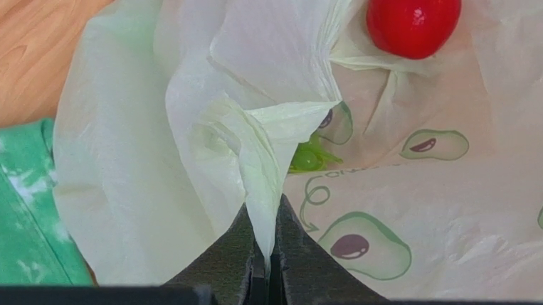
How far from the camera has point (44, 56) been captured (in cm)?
40.4

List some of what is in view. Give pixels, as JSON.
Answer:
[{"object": "plastic bag", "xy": [504, 151]}]

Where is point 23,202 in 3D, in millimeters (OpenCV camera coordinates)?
(-194, 39, 358)

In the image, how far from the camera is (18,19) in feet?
1.327

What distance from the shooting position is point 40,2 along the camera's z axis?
0.407 m

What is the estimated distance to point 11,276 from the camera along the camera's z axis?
1.171 ft

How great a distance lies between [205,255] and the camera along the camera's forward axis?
0.300 ft

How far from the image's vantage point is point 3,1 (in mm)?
404

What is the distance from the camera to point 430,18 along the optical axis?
0.331 meters

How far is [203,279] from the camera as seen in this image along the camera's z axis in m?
0.079
